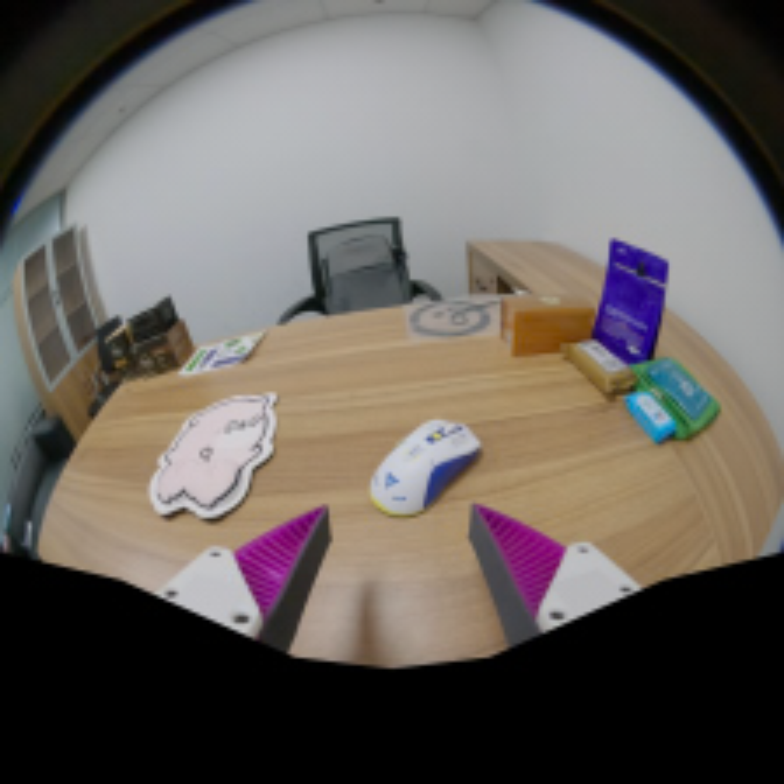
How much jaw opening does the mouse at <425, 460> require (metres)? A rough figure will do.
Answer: 0.06 m
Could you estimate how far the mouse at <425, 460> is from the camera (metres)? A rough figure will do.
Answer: 0.27 m
